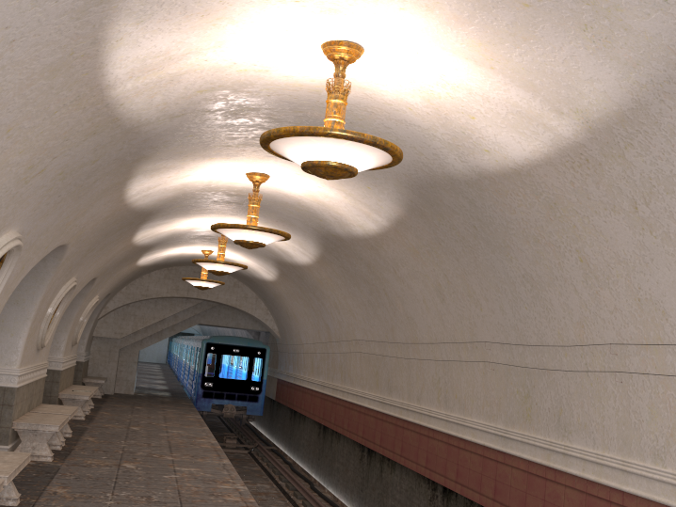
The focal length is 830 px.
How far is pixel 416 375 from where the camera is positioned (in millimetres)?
12320

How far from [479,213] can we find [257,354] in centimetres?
1934

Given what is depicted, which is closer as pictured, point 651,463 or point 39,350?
point 651,463

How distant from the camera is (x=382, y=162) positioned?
5.84 meters

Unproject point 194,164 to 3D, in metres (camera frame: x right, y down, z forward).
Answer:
(-1.66, -1.03, 9.75)

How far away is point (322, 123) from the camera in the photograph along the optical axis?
7.94 meters

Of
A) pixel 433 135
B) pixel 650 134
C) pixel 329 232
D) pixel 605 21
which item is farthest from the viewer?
pixel 329 232

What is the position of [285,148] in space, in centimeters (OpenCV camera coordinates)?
(-35, -72, 571)

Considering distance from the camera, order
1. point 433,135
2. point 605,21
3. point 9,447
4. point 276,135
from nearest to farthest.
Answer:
point 605,21 < point 276,135 < point 433,135 < point 9,447

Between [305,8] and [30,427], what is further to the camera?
[30,427]

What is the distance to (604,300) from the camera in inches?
270

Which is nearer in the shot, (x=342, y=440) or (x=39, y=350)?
(x=39, y=350)

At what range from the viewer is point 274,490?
1779 centimetres

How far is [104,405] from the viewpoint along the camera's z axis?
21233 millimetres

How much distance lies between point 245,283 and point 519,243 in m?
17.4

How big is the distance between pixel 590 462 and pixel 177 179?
5.96 meters

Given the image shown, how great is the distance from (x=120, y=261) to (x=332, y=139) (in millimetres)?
12167

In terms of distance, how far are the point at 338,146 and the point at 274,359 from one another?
21789 millimetres

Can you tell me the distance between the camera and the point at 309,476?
19354 millimetres

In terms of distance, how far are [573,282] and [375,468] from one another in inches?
318

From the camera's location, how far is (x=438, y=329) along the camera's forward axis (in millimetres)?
11084

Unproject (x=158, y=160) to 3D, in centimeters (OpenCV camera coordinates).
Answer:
(-190, -99, 897)

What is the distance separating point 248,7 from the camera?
5144mm
